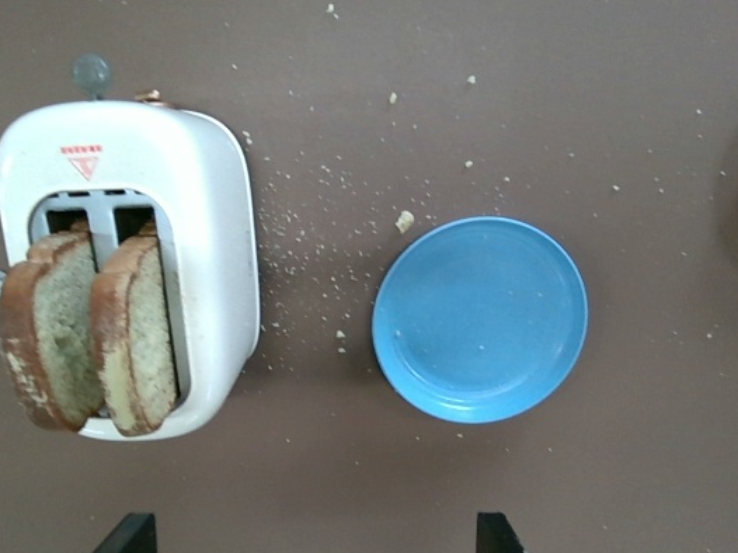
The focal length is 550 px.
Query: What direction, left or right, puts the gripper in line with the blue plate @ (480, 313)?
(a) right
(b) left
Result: a
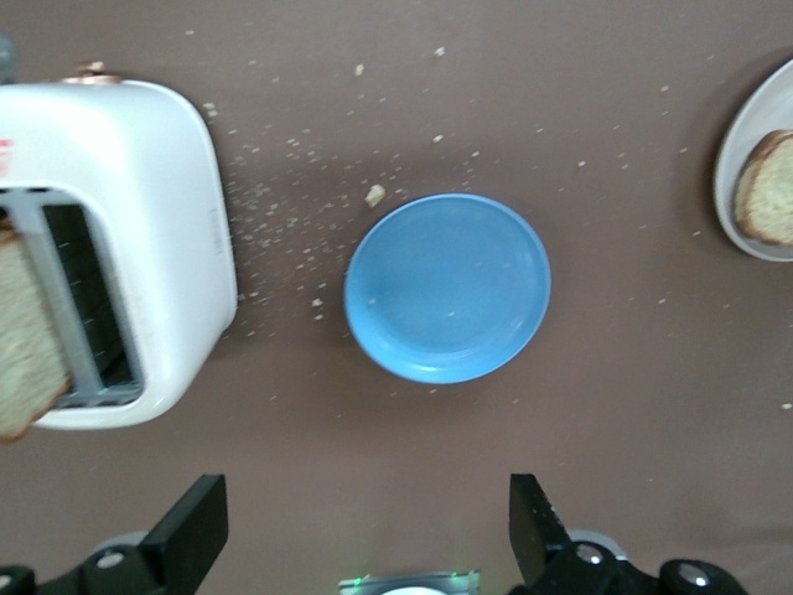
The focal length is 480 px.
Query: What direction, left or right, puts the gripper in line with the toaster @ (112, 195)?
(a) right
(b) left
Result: b
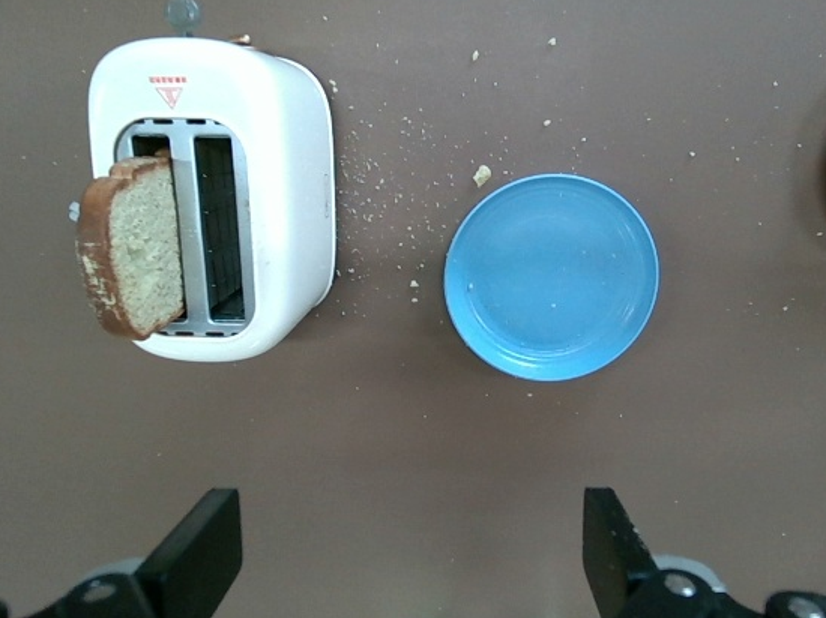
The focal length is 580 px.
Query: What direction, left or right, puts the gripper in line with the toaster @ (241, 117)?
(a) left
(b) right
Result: a
